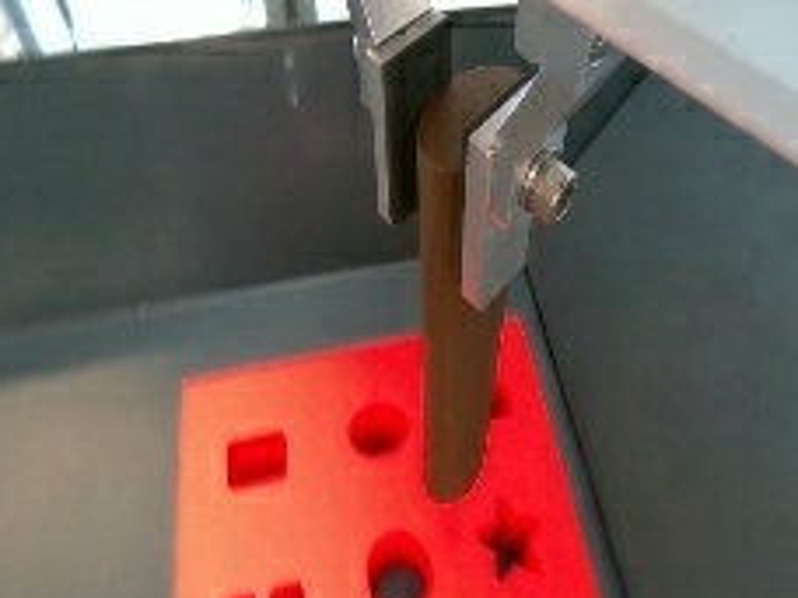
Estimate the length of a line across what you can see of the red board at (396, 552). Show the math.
Actual size ≈ 23.1 cm
Opposite edges: (176, 552), (586, 552)
Apparent size = 586 − 176 = 410 px
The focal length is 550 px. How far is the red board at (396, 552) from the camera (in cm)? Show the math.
Depth = focal length × actual size / apparent size = 550 × 23.1 / 410 = 31.0 cm
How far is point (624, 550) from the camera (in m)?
0.356
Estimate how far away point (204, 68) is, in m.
0.350
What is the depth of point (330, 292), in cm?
44.5
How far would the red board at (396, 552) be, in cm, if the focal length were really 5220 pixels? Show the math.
Depth = focal length × actual size / apparent size = 5220 × 23.1 / 410 = 294.1 cm
